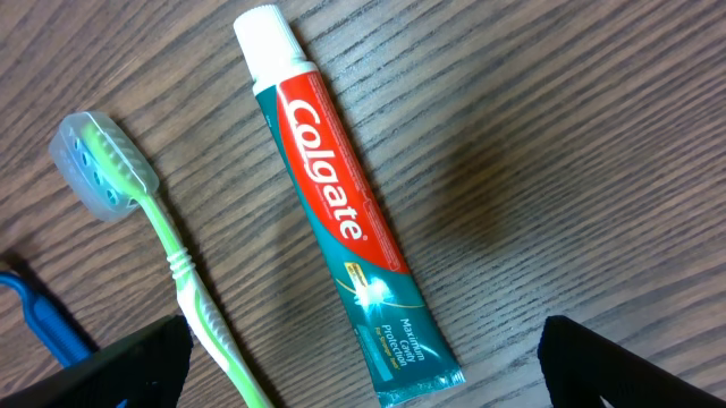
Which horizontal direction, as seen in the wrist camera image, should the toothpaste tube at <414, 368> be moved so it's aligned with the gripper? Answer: Left
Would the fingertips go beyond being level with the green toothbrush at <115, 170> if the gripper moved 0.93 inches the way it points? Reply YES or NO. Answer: NO
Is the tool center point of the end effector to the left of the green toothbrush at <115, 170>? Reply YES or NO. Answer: NO
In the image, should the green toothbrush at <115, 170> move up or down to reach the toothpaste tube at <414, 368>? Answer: Down
